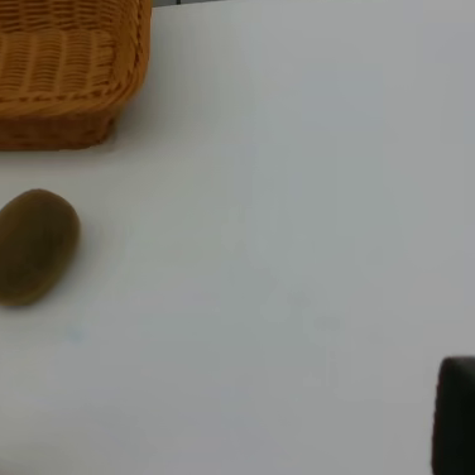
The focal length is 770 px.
does the kiwi at column 23, row 248 fall within 70 centimeters of gripper tips yep
